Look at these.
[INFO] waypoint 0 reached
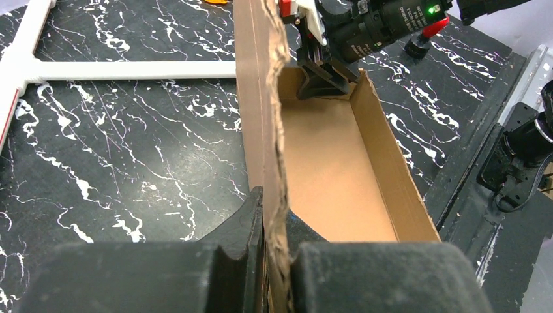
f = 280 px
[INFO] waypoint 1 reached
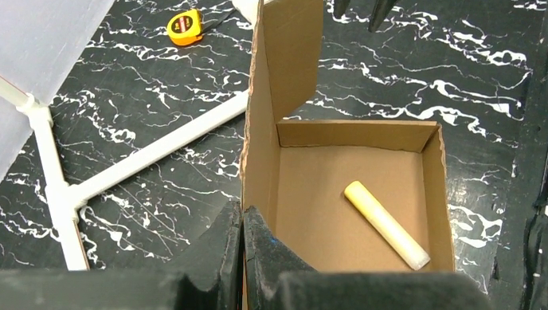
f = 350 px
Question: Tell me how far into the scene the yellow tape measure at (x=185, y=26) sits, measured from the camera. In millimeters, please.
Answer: The depth is 575mm.

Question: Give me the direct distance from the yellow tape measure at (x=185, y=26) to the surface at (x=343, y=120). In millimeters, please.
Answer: I get 331mm.

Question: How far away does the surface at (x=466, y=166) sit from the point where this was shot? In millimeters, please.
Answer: Its depth is about 434mm.

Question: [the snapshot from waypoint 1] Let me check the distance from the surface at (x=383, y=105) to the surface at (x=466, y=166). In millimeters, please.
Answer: Approximately 127mm.

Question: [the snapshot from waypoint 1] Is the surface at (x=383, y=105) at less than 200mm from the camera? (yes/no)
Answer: no

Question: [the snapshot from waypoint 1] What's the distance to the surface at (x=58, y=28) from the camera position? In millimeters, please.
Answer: Looks like 578mm.

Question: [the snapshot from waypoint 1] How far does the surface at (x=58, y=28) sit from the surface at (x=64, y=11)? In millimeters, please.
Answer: That's roughly 32mm.

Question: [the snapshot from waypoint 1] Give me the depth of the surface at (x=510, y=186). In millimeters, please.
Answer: 420mm, roughly.

